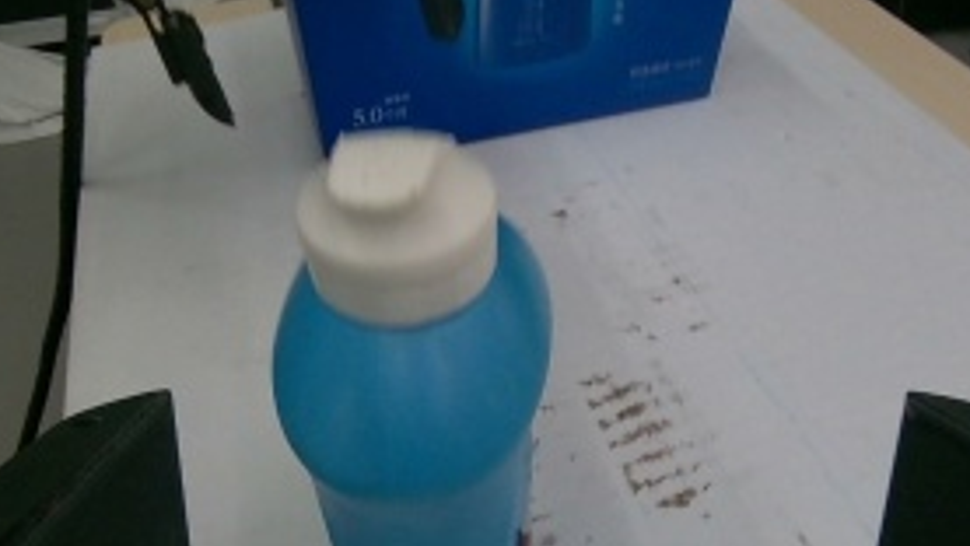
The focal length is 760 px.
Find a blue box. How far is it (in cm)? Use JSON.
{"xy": [516, 40], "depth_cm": 41.9}
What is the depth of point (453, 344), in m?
0.128
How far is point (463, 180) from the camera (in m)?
0.123
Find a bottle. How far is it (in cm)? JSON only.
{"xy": [421, 467], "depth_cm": 13.2}
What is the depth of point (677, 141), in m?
0.452
